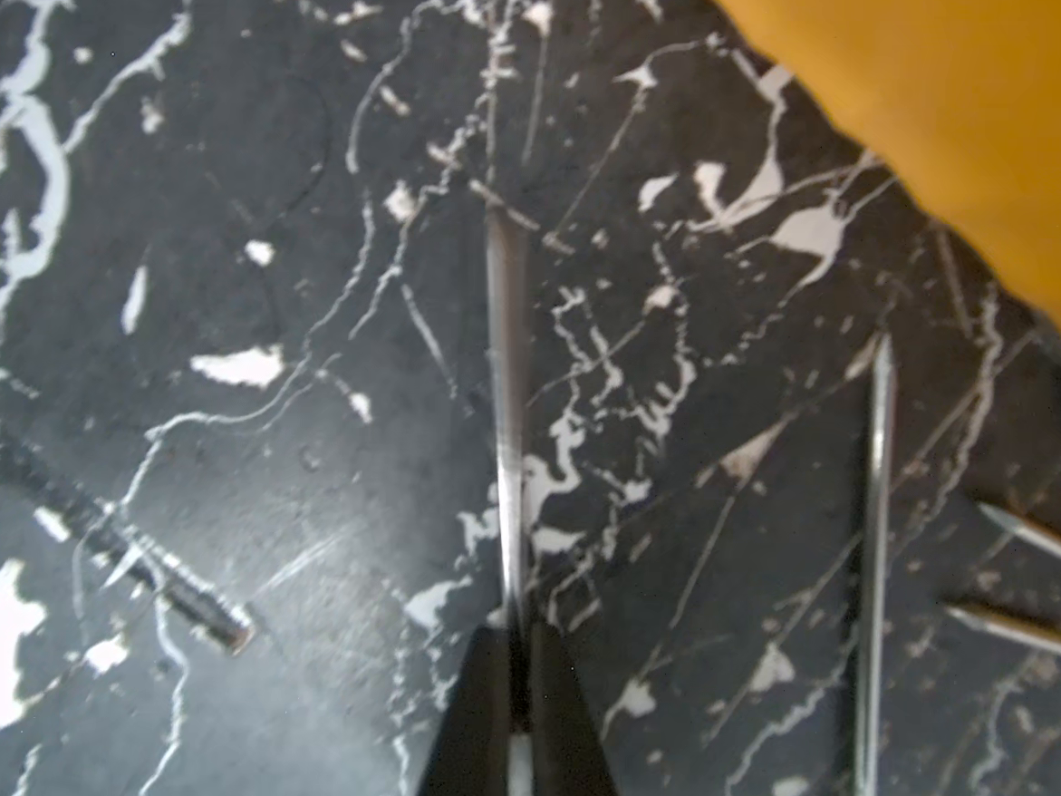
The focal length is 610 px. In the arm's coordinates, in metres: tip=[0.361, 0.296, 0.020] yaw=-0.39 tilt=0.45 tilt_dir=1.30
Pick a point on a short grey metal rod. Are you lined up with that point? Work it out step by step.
Short grey metal rod: pixel (1025, 528)
Going straight down, the gripper lands at: (524, 654)
Error right in the image ≈ 0.075 m
Error up in the image ≈ 0.021 m
Image right, in the arm's axes = (cos(yaw), sin(yaw)) = (cos(-0.39), sin(-0.39)) = (0.925, -0.380)
Image up, in the arm's axes = (-sin(yaw), cos(yaw)) = (0.380, 0.925)
Move = error right · image right + error up · image up = 0.075 · (0.925, -0.380) + 0.021 · (0.380, 0.925) = (0.077, -0.009) m
New position = tip + move = (0.361, 0.296) + (0.077, -0.009) = (0.438, 0.287) m
Distance to move = √(0.077² + (-0.009)²) = 0.078 m
Lined up (within 0.02 m)? 0.078 ≥ 0.02, so no
